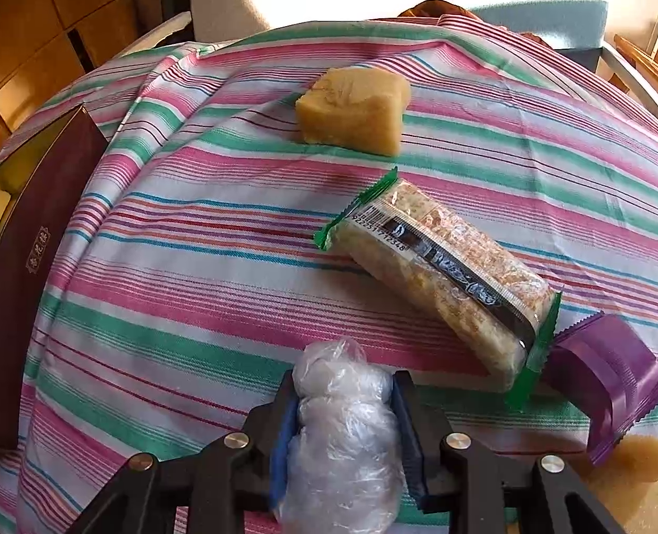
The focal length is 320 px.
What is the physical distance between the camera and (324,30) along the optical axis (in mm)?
247

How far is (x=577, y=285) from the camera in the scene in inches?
5.29

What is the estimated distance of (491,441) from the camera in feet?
0.34

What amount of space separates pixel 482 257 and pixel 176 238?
152 millimetres

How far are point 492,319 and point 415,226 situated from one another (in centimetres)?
4.8

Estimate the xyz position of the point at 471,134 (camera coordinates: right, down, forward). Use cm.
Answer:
(9.7, -9.5, 19.5)

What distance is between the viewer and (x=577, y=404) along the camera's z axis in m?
0.09

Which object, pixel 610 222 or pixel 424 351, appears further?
pixel 610 222

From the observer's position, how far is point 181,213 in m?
0.17

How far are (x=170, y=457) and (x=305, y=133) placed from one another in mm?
187

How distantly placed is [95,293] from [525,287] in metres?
0.22

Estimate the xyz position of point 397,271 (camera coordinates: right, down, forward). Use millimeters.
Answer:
(26, 1, 122)

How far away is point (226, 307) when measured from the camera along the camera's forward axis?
141 mm

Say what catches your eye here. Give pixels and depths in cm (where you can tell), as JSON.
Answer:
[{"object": "striped tablecloth", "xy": [169, 253], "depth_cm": 15.8}, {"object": "green-ended cracker bar", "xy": [447, 285], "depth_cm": 11.3}, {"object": "purple packet", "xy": [610, 378], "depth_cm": 7.7}, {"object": "yellow block", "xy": [353, 109], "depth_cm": 16.3}, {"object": "box", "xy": [23, 285]}]

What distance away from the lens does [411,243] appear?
4.83 inches

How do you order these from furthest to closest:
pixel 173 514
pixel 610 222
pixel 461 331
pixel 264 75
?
pixel 264 75
pixel 610 222
pixel 461 331
pixel 173 514

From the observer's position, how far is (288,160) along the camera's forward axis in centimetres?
18.8

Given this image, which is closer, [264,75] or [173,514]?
[173,514]
